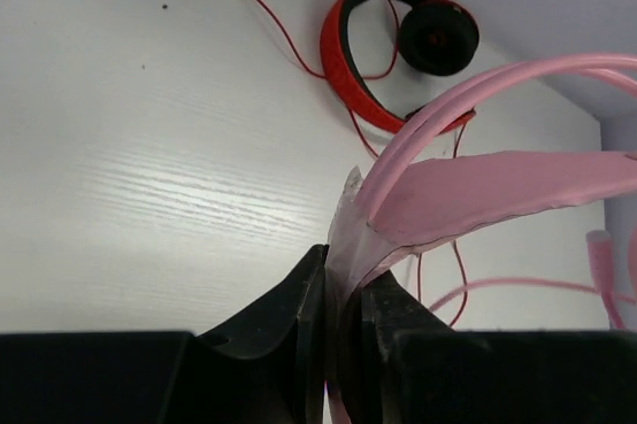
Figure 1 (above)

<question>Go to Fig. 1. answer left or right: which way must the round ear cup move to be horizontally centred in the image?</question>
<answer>Left.</answer>
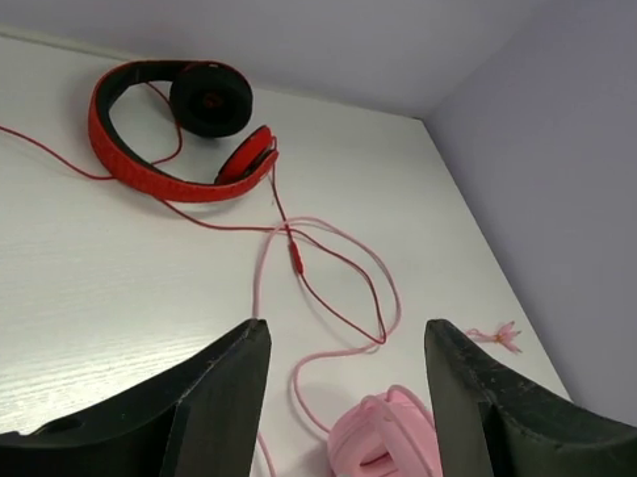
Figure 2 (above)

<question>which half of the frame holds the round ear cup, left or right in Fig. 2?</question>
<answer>Left.</answer>
